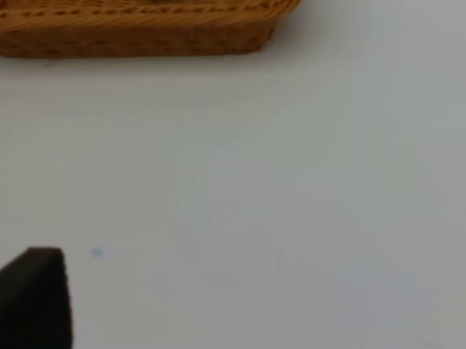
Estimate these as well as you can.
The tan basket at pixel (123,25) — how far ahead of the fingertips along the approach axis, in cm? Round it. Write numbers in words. Thirty-seven centimetres.
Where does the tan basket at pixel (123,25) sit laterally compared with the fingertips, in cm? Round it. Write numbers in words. Left eleven centimetres.
